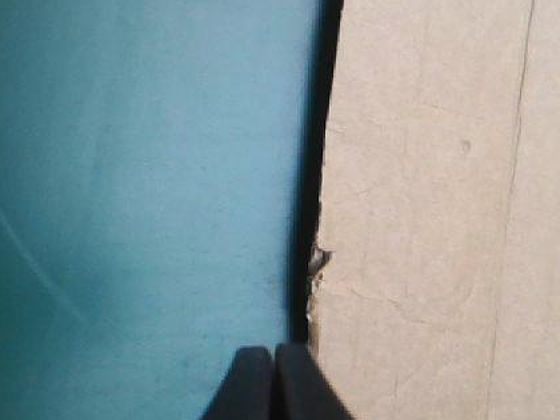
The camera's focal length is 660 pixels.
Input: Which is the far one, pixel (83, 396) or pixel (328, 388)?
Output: Pixel (83, 396).
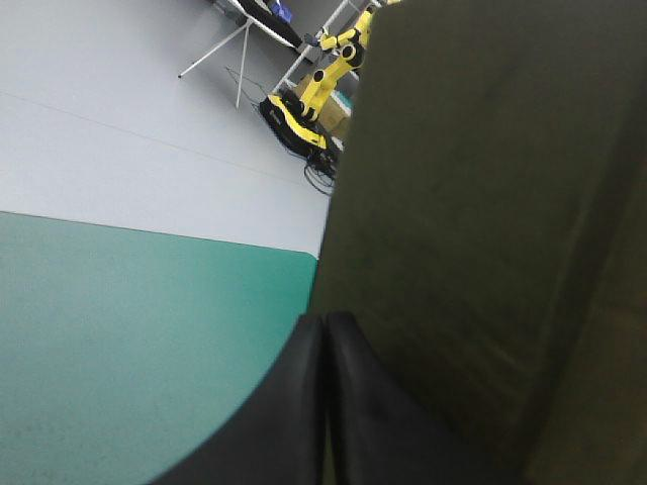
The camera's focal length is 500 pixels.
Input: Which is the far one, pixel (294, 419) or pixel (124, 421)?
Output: Pixel (124, 421).
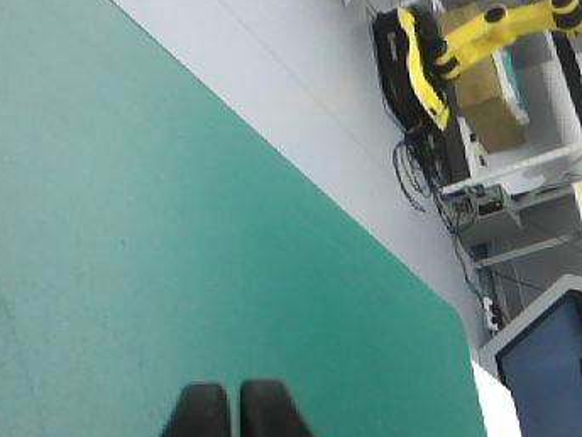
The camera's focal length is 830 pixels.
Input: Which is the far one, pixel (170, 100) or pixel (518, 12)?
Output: Pixel (518, 12).
